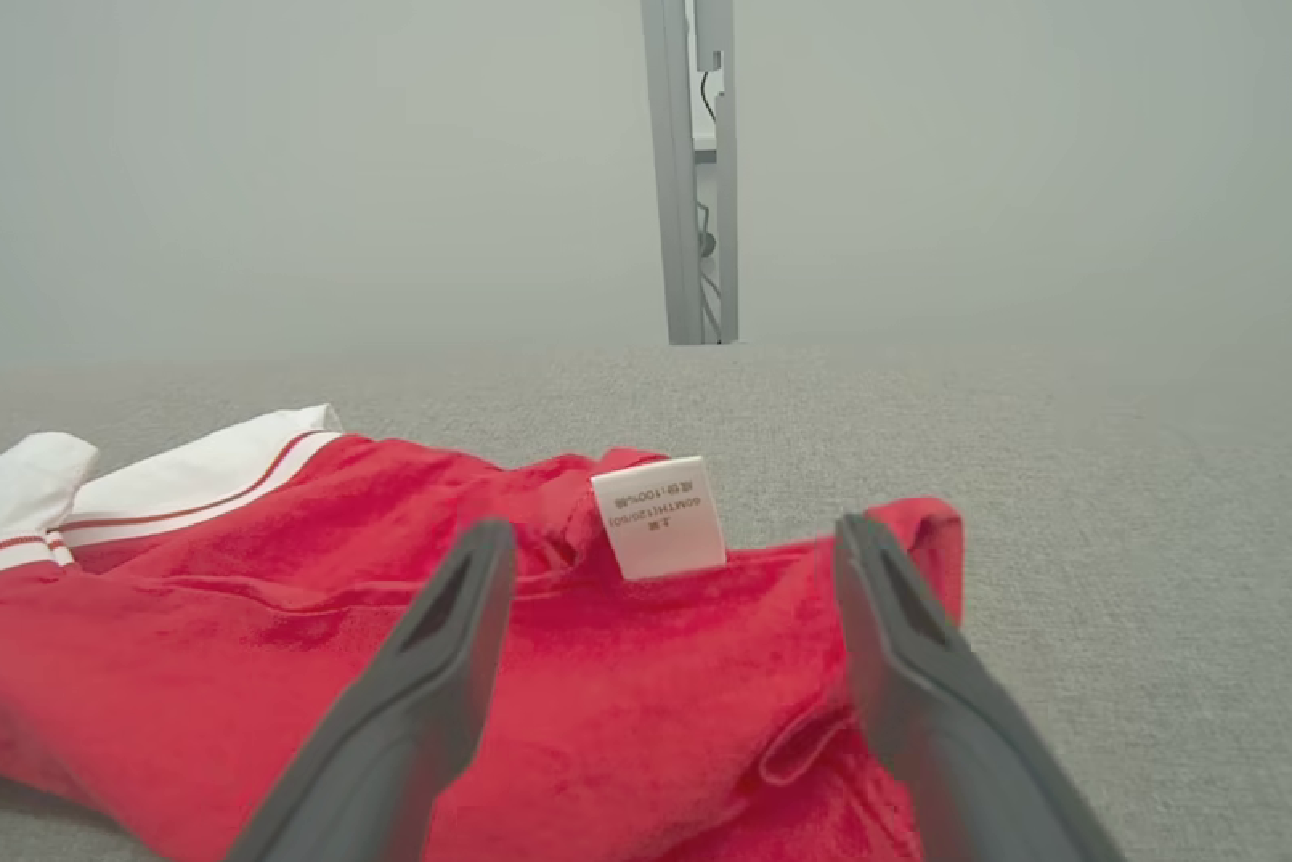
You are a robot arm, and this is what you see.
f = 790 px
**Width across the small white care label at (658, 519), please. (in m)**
0.025 m

